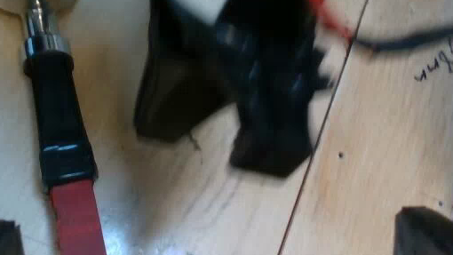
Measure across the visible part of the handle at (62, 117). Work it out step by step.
Physical size ~ 2.1 cm
Edges: (36, 122), (80, 114)
Apparent size = sqrt((80 - 36)**2 + (122 - 114)**2) = 45 px
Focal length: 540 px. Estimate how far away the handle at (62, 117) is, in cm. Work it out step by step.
Distance = focal length * physical size / apparent size = 540 * 2.1 / 45 = 25.2 cm
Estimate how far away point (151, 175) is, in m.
0.295
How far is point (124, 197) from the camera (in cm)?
28.7
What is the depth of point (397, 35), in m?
0.368
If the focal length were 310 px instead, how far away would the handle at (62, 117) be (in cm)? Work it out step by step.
Distance = focal length * physical size / apparent size = 310 * 2.1 / 45 = 14.5 cm
